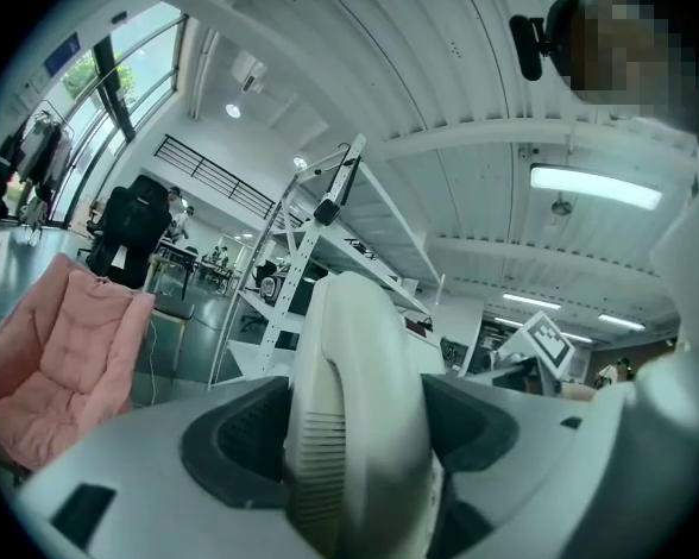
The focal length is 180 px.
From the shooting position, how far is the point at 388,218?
1.20m

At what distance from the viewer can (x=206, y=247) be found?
4.81m

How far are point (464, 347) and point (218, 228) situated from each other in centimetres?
831.2

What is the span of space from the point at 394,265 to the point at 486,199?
4.584ft

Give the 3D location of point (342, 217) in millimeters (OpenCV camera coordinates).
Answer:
(-56, -528, 1463)

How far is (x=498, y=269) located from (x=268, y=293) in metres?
3.85

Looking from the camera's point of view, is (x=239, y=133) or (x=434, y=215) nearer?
(x=434, y=215)

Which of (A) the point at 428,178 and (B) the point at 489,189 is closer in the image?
(B) the point at 489,189

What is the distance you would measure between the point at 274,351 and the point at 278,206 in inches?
39.96

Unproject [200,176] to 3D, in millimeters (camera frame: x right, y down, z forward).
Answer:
(-4686, -3265, 4240)

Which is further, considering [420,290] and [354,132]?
[420,290]

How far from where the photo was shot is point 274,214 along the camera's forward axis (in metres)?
1.09

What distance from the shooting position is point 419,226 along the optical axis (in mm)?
2438

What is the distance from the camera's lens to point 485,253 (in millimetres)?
2374

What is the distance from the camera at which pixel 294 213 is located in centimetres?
660.6

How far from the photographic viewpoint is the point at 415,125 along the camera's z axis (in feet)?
4.21

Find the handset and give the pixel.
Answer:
[357,434]

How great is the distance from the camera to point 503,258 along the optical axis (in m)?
2.47
